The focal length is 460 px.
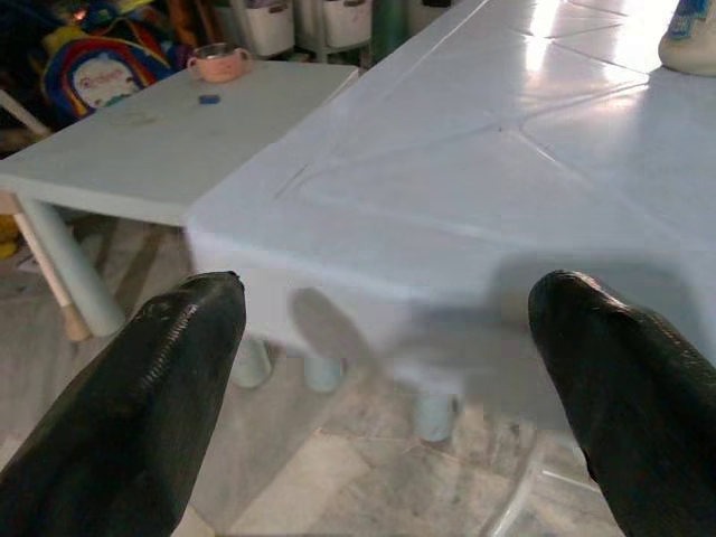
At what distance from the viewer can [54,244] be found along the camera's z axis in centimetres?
93.5

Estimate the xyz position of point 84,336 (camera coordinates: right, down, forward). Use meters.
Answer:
(-0.660, 0.164, 1.080)

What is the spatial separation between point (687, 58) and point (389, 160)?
0.666 feet

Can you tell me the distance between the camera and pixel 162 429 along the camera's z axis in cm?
6.3

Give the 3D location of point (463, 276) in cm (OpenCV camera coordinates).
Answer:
(2.9, 0.3, 13.0)

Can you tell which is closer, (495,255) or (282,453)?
(495,255)

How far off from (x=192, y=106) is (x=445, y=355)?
1042 mm

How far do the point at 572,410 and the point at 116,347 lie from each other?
0.255 feet

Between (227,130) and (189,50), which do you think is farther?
(189,50)

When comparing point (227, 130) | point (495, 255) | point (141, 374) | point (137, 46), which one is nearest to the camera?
point (141, 374)

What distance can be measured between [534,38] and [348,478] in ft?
2.401

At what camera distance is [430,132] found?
20.8 centimetres

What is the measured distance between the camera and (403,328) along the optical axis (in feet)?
0.432

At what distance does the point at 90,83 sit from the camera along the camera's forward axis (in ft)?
3.945

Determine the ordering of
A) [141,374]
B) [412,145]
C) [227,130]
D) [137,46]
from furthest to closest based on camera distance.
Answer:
[137,46]
[227,130]
[412,145]
[141,374]

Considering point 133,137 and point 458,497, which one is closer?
point 458,497

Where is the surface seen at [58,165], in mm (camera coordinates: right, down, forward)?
(-569, -192, 851)

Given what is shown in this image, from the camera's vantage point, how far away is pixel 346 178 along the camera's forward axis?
0.177 meters

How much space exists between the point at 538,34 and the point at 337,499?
744mm

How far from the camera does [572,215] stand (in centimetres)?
15.4

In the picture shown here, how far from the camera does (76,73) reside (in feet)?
3.910

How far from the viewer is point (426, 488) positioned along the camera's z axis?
0.787 m

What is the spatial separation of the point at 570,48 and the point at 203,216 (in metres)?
0.293
